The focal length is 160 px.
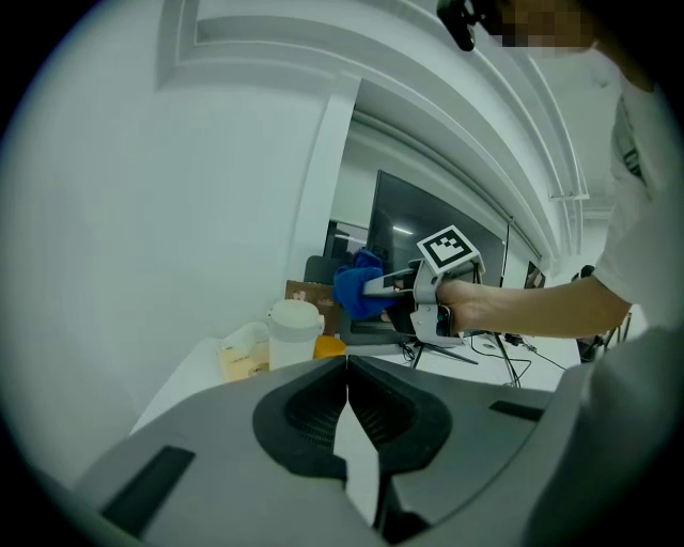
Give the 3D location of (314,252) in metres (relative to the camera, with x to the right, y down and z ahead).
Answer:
(-0.088, -0.065, 0.471)

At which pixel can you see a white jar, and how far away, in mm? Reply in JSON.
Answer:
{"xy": [294, 328], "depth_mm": 214}

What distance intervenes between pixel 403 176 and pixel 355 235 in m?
0.44

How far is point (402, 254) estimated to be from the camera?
0.36 metres

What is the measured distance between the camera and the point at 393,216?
342 mm

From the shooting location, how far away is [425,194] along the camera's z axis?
0.36 meters

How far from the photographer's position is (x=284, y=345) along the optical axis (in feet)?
0.71

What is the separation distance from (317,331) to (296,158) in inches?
19.70

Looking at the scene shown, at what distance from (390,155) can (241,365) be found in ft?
3.41

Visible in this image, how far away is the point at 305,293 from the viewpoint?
37.9cm

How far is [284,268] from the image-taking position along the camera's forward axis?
0.46 meters

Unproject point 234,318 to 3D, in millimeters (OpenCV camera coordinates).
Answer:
(-330, 133, 422)

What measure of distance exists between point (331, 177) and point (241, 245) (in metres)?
0.34

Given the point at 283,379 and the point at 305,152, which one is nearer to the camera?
the point at 283,379

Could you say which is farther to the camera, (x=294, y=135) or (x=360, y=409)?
(x=294, y=135)

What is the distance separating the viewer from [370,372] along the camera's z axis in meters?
0.09

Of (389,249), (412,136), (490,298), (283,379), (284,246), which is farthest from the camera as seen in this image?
(412,136)

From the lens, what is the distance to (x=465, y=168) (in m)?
0.84
